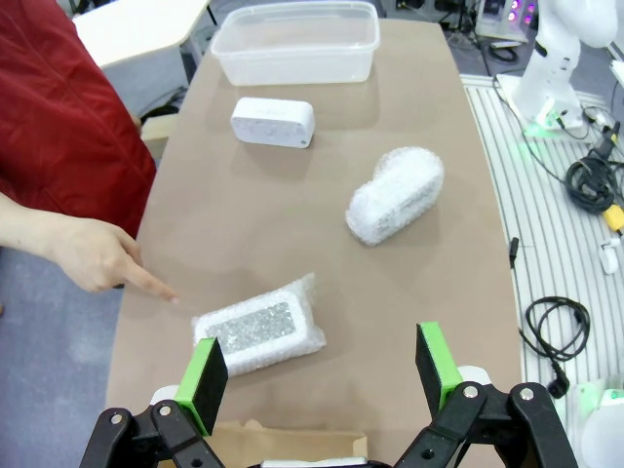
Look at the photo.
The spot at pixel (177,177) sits 60.0 centimeters from the camera.
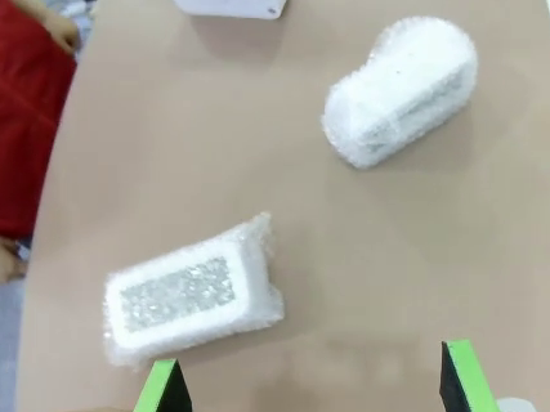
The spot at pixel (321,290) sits 42.2 centimeters from the camera.
